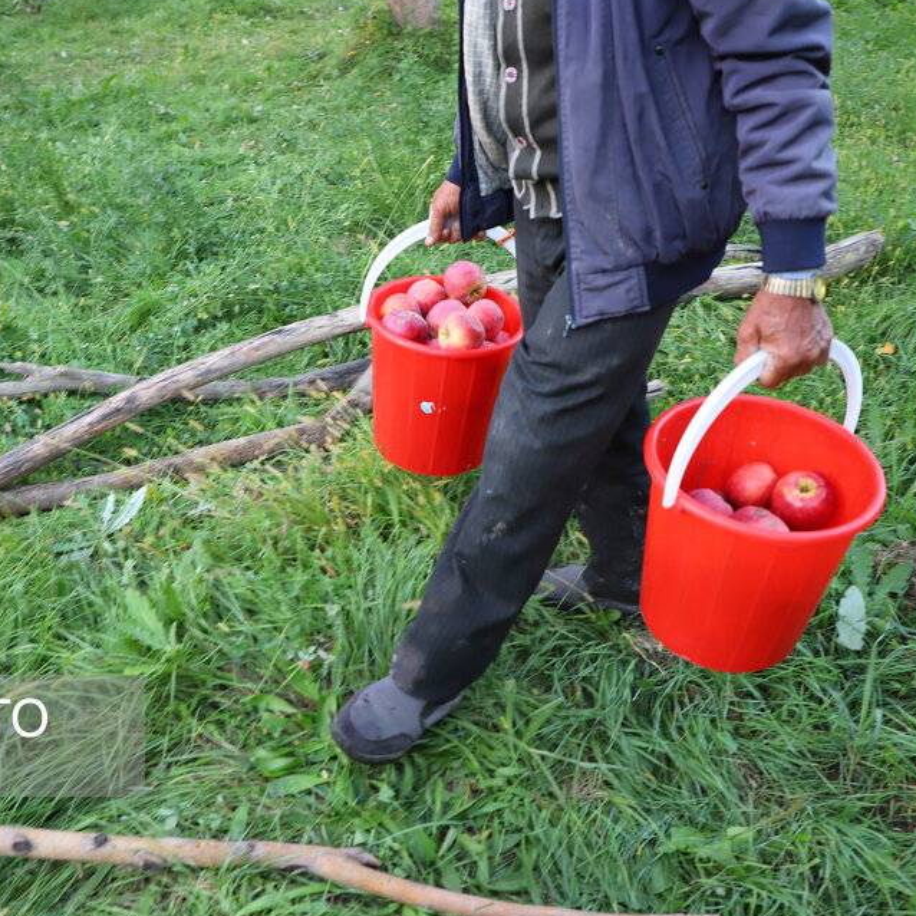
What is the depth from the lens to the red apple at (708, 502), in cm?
216.6
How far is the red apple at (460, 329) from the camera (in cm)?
265.8
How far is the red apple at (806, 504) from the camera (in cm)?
212.7
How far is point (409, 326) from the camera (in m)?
2.79
